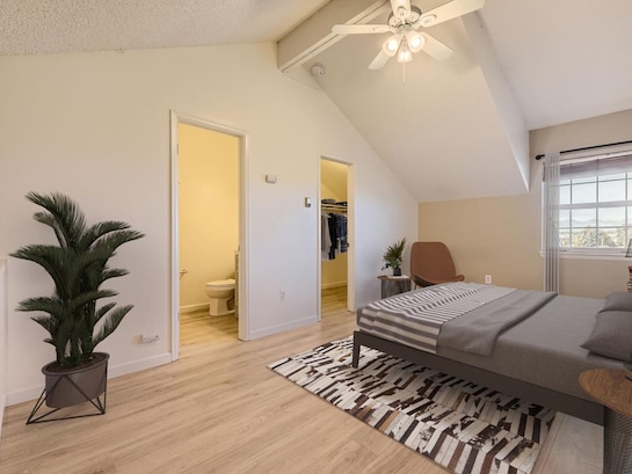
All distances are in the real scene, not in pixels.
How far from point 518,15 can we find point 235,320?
4364 mm

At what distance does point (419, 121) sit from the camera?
3661 mm

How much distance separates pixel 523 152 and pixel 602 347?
3.20m

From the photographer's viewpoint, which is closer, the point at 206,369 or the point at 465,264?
the point at 206,369

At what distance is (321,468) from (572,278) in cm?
398

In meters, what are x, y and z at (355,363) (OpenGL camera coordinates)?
(0.33, -1.02, -2.42)

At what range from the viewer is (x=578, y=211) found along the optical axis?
374cm

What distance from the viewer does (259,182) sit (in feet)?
10.7

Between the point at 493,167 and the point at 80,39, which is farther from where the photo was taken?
the point at 493,167

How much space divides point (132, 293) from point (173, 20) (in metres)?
2.05

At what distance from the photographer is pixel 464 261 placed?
465 centimetres

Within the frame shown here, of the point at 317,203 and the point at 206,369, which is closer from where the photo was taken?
the point at 206,369

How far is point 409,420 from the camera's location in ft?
5.70

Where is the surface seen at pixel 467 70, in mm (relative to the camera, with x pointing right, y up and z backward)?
(1473, 1607, -2850)

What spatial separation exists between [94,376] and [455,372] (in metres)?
2.22

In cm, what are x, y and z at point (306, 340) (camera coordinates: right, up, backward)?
(-8, -107, -314)

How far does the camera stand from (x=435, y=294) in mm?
2821

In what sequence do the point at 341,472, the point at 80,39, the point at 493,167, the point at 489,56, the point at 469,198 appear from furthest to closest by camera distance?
the point at 469,198 → the point at 493,167 → the point at 489,56 → the point at 80,39 → the point at 341,472

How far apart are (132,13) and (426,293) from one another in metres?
3.07

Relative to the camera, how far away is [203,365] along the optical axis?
261 centimetres

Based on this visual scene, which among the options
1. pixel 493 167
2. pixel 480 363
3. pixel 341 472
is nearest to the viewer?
pixel 341 472

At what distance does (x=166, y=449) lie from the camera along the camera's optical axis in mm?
1621

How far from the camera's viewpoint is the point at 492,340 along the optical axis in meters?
1.72
